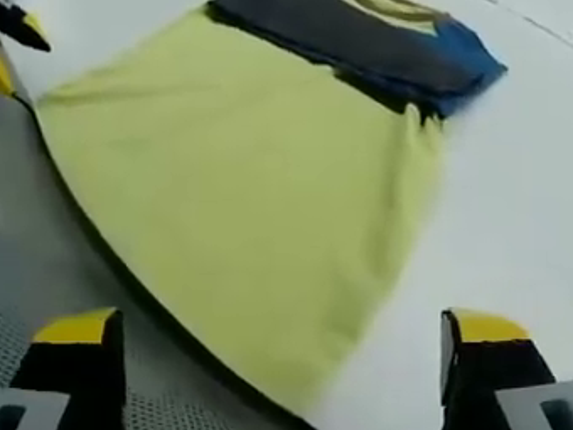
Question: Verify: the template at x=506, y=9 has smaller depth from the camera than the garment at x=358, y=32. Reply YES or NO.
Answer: NO

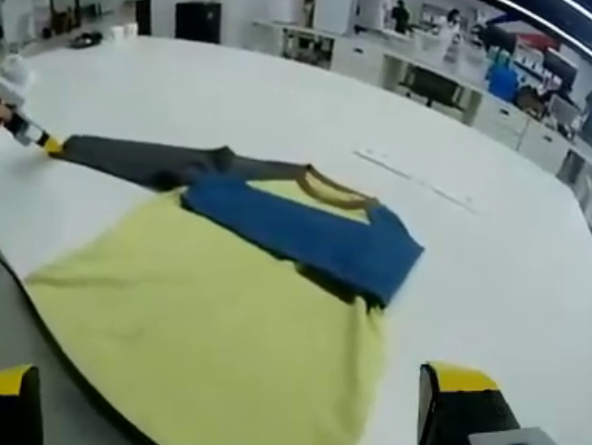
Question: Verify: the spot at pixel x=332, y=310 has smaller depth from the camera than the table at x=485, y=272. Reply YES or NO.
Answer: YES

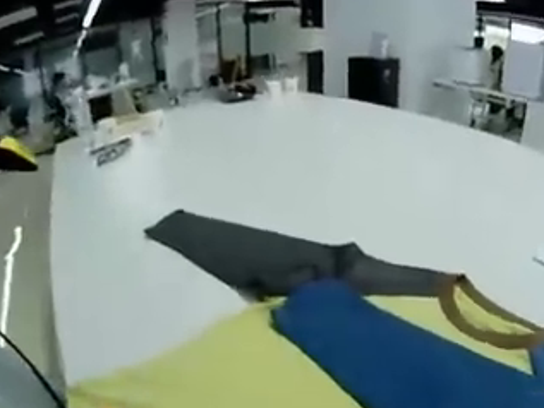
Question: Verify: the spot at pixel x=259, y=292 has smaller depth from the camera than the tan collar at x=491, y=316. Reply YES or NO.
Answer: NO

